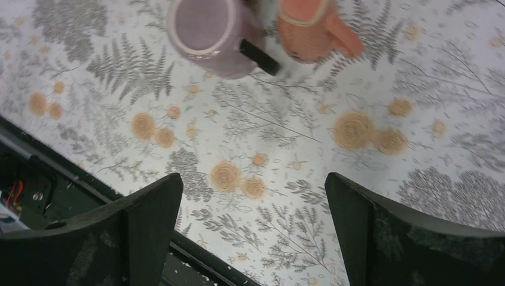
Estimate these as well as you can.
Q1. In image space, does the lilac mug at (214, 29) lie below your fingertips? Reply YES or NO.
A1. NO

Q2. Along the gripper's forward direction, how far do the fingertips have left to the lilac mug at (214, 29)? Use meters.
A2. 0.163

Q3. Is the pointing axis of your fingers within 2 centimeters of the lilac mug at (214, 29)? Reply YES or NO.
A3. NO

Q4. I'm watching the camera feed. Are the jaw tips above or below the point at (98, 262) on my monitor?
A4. above

